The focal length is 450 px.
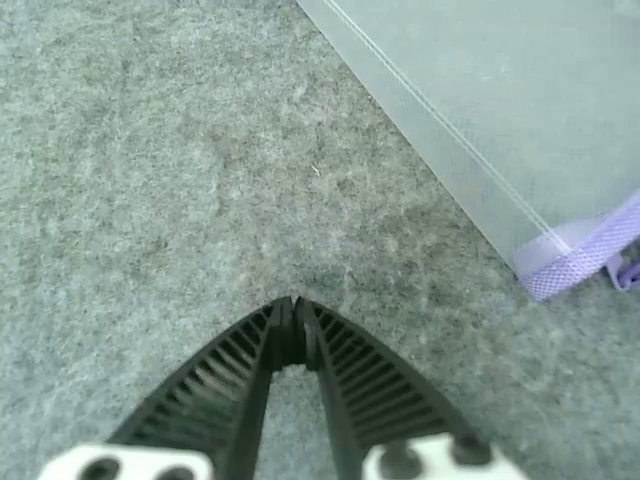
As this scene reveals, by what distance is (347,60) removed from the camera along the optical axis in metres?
0.19

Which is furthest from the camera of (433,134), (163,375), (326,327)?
(433,134)

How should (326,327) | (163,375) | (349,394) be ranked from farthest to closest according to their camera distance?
(163,375)
(326,327)
(349,394)

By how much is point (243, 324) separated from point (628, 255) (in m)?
0.14

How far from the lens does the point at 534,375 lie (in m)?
0.15

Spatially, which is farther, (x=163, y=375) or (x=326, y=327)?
(x=163, y=375)

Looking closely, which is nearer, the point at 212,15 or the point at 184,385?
the point at 184,385

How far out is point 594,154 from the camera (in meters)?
0.18

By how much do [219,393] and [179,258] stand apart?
8.3 cm

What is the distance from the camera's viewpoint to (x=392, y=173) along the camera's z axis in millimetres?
176

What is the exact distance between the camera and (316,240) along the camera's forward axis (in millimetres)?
168

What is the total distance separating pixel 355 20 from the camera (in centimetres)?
19.9

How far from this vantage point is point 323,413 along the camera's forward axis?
150 millimetres

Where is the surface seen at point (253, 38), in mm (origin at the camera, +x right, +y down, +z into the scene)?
(-28, -87, 196)

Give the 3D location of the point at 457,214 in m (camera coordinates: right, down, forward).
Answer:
(0.053, -0.009, 0.171)

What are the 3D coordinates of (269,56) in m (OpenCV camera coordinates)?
(-0.021, -0.078, 0.193)

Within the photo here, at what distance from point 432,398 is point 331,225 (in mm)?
91

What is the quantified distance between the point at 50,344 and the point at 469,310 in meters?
0.15

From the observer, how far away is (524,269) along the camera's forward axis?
0.15 meters

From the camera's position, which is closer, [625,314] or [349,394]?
[349,394]

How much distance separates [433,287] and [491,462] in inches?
3.70

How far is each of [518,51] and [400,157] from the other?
0.07m

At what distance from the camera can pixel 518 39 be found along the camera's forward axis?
195 mm
